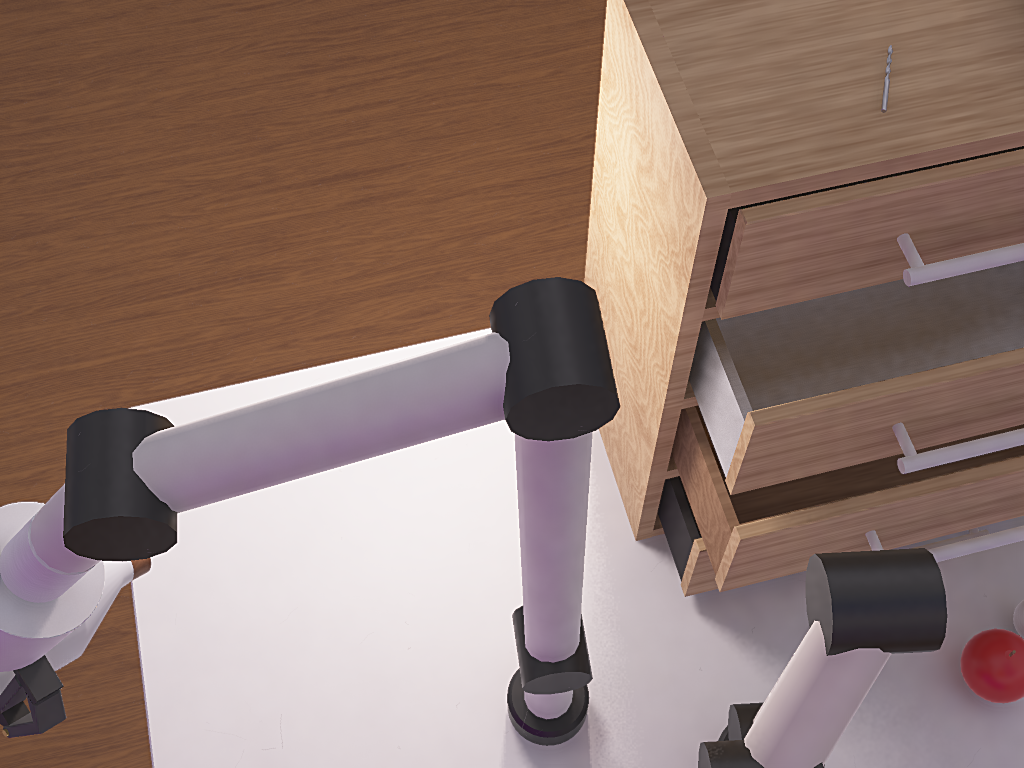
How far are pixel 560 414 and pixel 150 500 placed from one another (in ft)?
0.652

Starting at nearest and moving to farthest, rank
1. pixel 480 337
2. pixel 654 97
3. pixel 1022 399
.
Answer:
pixel 480 337 → pixel 654 97 → pixel 1022 399

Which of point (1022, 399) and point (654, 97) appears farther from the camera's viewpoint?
point (1022, 399)

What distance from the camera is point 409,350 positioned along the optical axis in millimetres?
1300

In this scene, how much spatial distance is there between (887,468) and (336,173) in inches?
67.57

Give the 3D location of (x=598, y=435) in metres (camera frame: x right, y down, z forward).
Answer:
(0.085, 0.050, 1.251)

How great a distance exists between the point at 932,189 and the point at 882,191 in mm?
34

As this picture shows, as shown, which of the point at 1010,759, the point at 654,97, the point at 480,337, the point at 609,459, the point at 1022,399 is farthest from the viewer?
the point at 609,459

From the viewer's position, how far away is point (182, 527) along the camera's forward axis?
3.951 feet

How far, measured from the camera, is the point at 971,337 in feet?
3.250

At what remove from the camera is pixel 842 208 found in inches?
30.44

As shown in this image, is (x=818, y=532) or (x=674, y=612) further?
(x=674, y=612)

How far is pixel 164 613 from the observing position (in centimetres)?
116.2

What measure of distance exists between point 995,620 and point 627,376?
415mm

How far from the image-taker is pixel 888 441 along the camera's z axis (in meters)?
0.915

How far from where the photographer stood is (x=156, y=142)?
8.582 ft

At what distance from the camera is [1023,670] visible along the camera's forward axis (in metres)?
1.077

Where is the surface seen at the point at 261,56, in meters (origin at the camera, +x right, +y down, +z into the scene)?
(-0.536, -0.701, 2.733)

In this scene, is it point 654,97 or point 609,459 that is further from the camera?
point 609,459

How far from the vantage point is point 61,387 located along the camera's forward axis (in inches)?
91.72

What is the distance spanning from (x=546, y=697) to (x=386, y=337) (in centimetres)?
142.3

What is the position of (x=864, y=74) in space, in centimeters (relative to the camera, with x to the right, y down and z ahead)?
(22.0, -19.3, 79.6)

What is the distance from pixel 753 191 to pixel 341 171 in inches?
75.27
